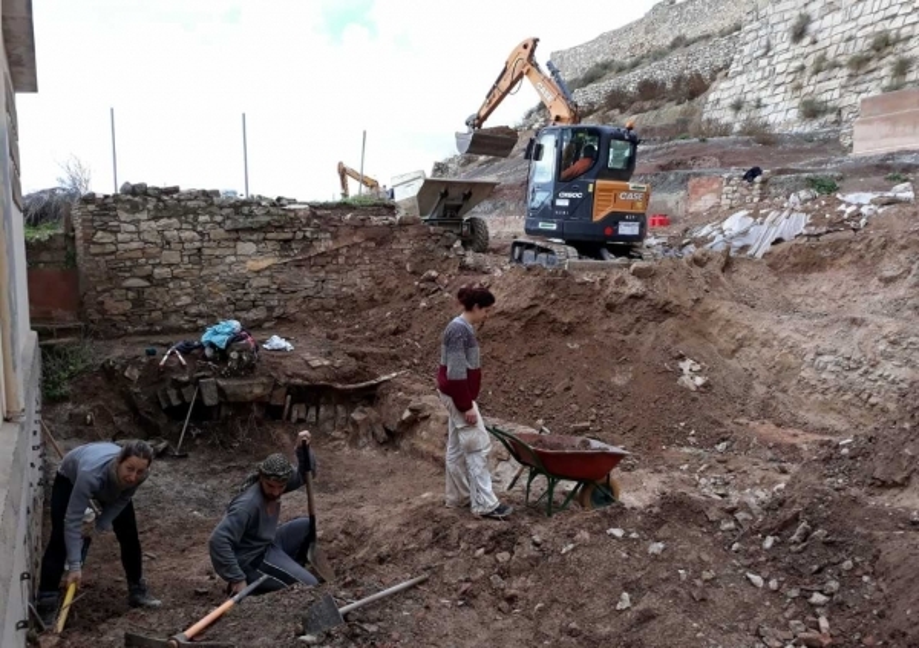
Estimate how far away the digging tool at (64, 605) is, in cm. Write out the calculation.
Edge pixels: (74, 582), (56, 634)
True span across the view: about 30.5 cm
Apparent span = sqrt((74 - 56)^2 + (634 - 582)^2) = 55 px
Focal length: about 750 px
Depth = focal length * true span / apparent span = 750 * 30.5 / 55 = 415.9 cm
